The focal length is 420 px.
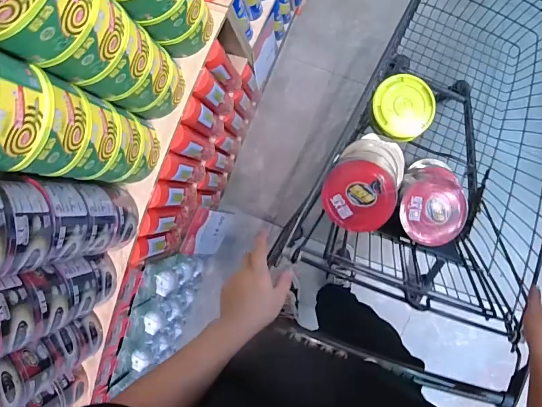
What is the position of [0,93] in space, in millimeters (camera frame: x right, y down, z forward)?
(-282, -104, 354)

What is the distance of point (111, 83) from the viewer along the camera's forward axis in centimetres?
57.2

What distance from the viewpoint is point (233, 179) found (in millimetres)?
1522

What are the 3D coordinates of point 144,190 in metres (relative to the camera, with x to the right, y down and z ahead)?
(-0.255, -0.023, 0.819)

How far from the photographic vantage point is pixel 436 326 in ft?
4.605

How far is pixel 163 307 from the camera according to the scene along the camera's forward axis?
110.5 cm

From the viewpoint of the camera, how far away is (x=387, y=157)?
81.6 cm

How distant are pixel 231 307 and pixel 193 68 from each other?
497 mm

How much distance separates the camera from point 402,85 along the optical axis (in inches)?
33.30

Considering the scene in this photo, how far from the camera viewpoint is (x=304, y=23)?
145.8 cm

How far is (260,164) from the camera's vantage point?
1.529 m

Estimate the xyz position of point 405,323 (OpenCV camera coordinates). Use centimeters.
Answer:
(47.9, 44.3, 142.1)

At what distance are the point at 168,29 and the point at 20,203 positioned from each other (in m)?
0.416

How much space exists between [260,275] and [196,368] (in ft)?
0.518

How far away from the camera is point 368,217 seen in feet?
2.462
